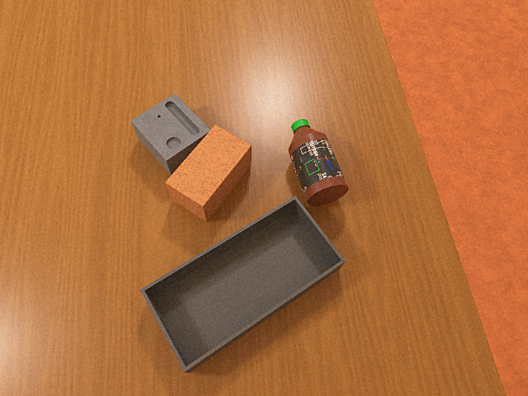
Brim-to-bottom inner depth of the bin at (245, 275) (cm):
4.3
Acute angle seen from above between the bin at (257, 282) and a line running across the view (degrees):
34
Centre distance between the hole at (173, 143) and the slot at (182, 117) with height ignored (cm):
5.0
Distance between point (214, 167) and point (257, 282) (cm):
18.5
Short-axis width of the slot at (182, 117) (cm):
1.6
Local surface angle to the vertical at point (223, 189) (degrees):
1
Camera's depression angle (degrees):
65
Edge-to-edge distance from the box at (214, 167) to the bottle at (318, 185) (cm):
6.2
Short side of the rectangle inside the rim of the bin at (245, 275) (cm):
11.4
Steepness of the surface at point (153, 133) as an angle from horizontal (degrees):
0
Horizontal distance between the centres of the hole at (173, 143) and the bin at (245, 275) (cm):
24.1
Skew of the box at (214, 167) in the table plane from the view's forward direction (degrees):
29
